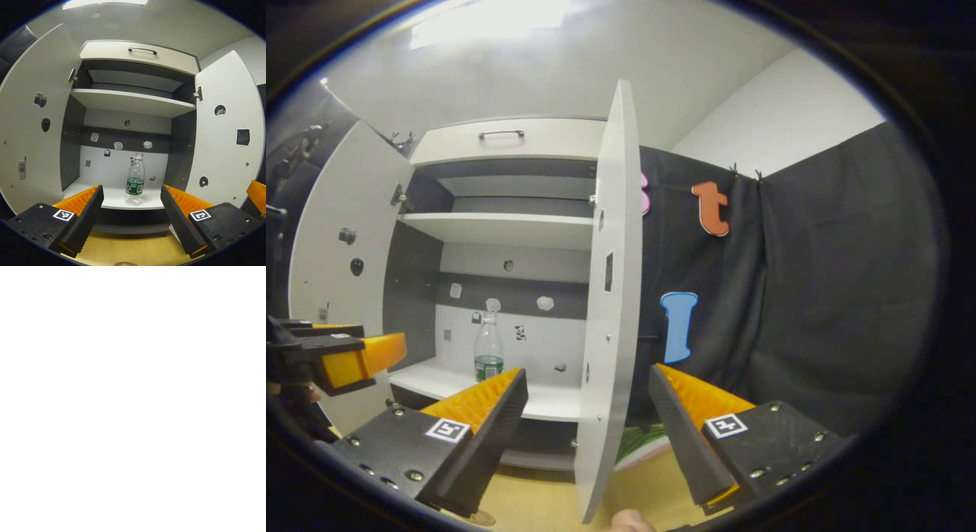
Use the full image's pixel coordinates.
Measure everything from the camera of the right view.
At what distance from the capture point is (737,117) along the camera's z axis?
1185 millimetres

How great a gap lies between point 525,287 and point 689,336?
0.581 meters

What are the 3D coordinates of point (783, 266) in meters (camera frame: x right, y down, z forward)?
(0.656, 0.000, 0.783)

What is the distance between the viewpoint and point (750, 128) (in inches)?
42.59

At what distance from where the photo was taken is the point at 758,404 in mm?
698

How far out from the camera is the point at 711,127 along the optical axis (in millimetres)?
1439

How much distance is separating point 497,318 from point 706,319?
0.705 m

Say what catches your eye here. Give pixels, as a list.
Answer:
- wooden table [554,503]
- bottle [488,346]

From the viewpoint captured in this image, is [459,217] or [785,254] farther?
[785,254]

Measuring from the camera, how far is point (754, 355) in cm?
80.8

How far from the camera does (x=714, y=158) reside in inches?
55.24

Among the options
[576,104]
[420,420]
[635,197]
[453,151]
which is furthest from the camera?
[576,104]

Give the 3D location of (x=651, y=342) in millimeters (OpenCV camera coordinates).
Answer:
(109, 285, 750)

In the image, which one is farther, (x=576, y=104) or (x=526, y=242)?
(x=576, y=104)

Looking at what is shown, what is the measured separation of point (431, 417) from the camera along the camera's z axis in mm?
54

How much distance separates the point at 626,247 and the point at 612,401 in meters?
0.145

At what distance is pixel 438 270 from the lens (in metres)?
0.528

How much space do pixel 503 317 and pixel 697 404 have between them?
0.610m
